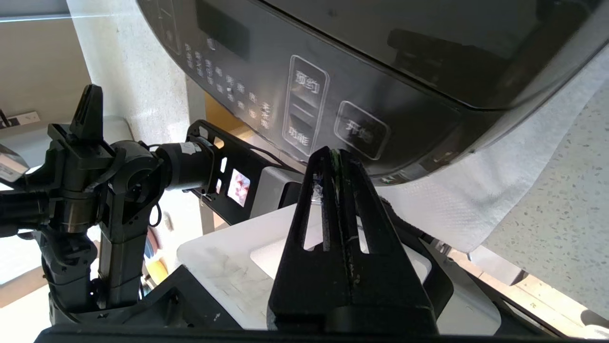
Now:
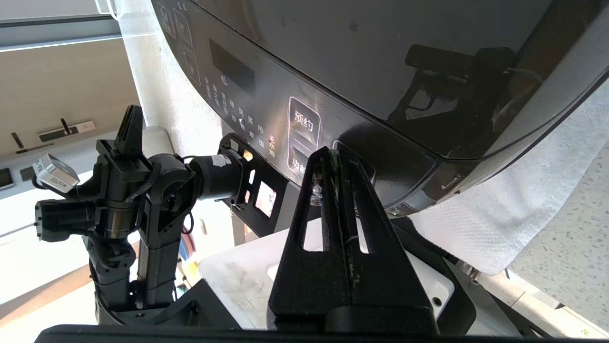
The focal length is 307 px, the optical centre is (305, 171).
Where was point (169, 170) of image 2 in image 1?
[134, 157]
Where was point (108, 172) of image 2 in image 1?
[64, 158]
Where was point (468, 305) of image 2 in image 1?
[446, 281]
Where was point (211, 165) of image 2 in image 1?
[180, 152]
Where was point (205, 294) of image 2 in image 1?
[185, 280]
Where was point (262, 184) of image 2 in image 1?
[235, 172]
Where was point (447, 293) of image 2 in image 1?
[426, 271]
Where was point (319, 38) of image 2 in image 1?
out of view
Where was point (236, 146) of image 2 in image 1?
[205, 133]
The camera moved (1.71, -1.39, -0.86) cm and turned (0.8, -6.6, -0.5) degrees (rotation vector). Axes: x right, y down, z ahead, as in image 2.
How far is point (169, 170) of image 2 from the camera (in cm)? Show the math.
Match in image 1: (134, 157)
Lens distortion: small
Without the rotation = (134, 157) rotated by (-0.8, 6.6, 0.5) degrees = (178, 161)
Parallax in x = 178 − 169 = 9 px, too small to triangulate
Depth ≈ 48.5 cm
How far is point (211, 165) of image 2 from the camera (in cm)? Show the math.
Match in image 1: (180, 152)
Lens distortion: small
Without the rotation = (180, 152) rotated by (-0.8, 6.6, 0.5) degrees = (220, 156)
Parallax in x = 220 − 211 = 9 px, too small to triangulate
Depth ≈ 56.2 cm
